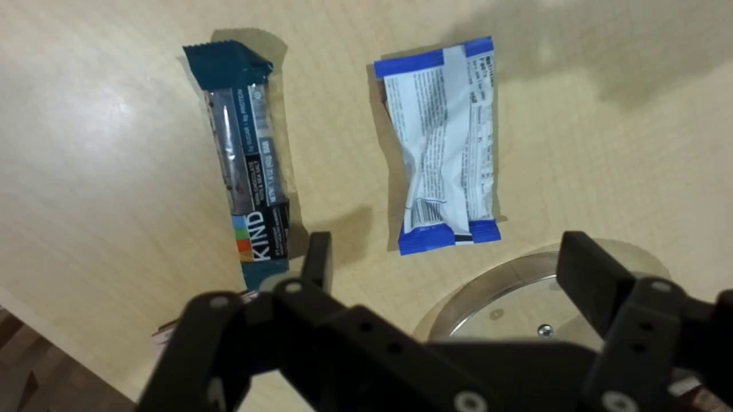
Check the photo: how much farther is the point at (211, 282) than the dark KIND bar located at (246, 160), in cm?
Looks like 6.4 cm.

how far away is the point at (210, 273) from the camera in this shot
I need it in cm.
Roughly 31.3 cm from the viewpoint.

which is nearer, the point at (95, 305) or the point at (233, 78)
The point at (233, 78) sits closer.

